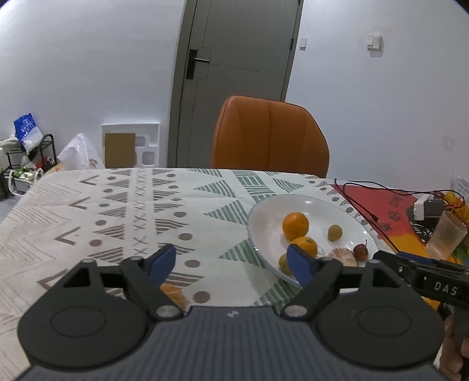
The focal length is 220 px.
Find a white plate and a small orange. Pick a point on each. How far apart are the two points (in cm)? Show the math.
White plate: at (267, 238), depth ≈ 29.8 cm
Small orange: at (295, 225), depth ≈ 29.8 cm
Difference in the image plane ≈ 4.4 cm
Depth difference = 29.8 - 29.8 = 0.0 cm
Straight-line distance = √(difference in the image plane² + depth difference²) = √(4.4² + 0.0²) = 4.4 cm
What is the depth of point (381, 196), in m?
0.551
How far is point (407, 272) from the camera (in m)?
0.129
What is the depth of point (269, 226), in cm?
31.7
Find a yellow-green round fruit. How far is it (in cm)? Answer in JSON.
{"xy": [334, 233], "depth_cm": 31.9}
